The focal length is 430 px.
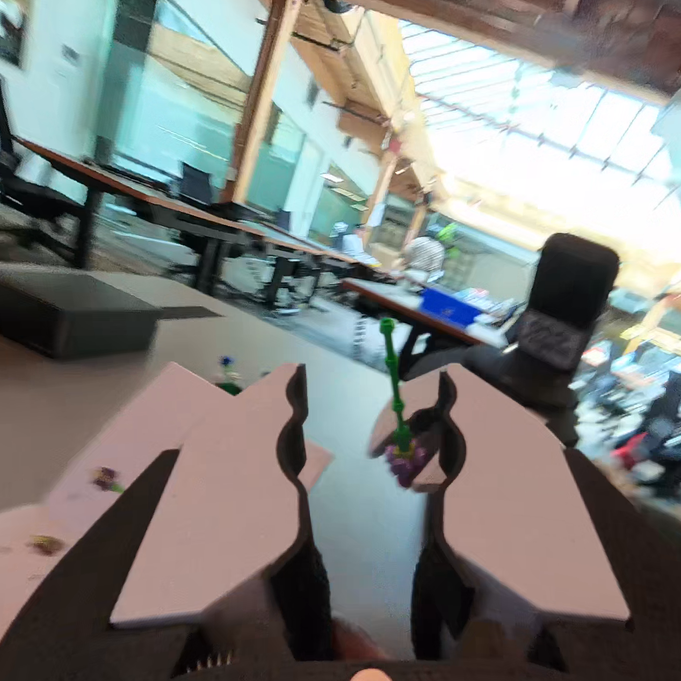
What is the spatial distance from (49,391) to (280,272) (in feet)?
13.976

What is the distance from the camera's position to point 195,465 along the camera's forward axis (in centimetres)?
8.8

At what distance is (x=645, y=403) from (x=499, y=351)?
15.691 feet

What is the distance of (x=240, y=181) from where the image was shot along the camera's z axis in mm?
4753

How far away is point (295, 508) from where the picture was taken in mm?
75

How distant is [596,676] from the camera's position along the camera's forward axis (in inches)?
1.82

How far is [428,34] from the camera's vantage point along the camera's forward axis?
5.132m

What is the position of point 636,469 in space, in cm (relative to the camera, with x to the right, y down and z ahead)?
(246.1, 107.9, 327.4)

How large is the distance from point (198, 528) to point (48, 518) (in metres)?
0.201

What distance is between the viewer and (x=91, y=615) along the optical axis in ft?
0.196

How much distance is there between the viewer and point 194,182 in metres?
4.210

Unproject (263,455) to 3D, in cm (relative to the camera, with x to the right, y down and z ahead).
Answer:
(-1.6, 2.5, 8.9)

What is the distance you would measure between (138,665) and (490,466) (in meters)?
0.065

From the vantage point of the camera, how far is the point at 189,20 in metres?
5.265

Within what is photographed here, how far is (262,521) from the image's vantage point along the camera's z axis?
0.073 metres

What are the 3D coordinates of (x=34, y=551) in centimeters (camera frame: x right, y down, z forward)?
(-14.0, 9.9, 20.0)
